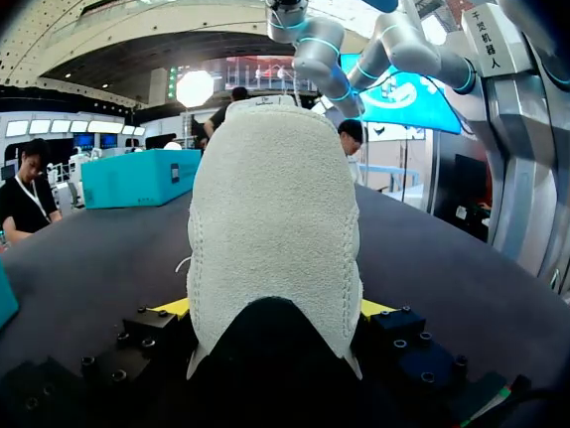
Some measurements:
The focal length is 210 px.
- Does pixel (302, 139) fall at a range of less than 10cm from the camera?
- yes
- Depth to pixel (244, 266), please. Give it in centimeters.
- 6.4cm
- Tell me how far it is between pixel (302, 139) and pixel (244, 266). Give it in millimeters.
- 47mm
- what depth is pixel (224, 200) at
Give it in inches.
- 2.6in
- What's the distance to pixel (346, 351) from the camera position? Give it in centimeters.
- 6.5cm
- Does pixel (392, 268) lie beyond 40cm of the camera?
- no
